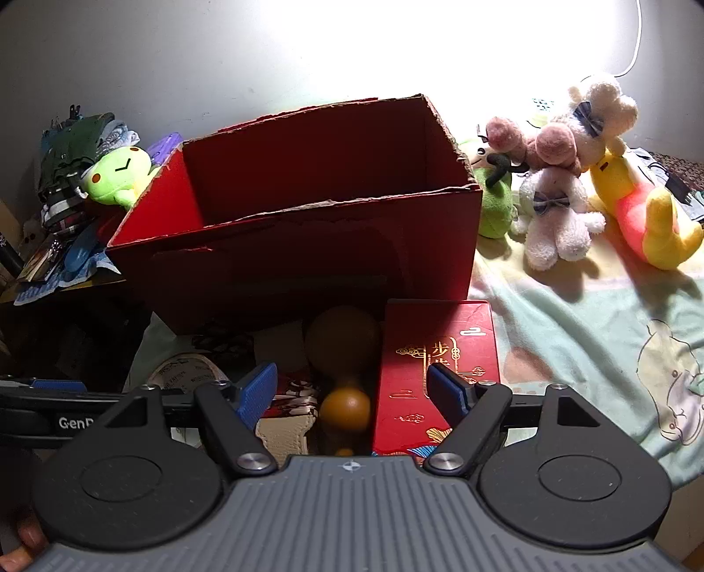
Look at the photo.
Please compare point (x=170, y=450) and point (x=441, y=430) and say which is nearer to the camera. Point (x=170, y=450) is closer to the camera.
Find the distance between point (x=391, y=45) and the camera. Close to 21.6 in.
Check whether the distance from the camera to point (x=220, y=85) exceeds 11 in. yes
